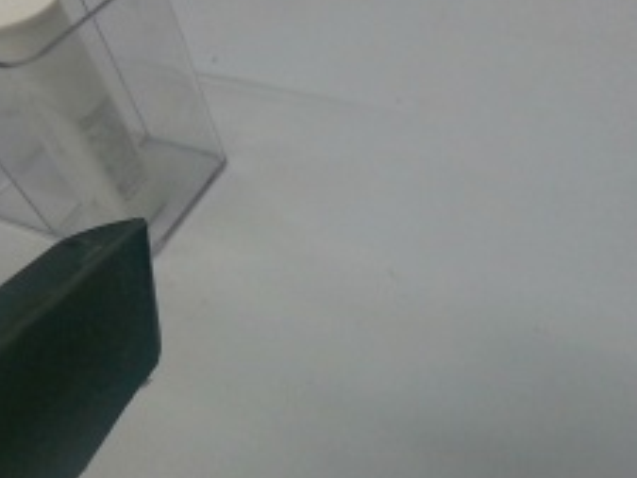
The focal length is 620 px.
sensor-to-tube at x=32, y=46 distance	17.3 cm.
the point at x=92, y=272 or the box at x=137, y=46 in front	The point at x=92, y=272.
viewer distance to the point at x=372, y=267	21.1 cm.
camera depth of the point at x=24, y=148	19.4 cm.
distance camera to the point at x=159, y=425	18.8 cm.
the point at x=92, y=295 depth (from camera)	7.7 cm.
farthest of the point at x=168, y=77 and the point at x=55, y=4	The point at x=168, y=77.
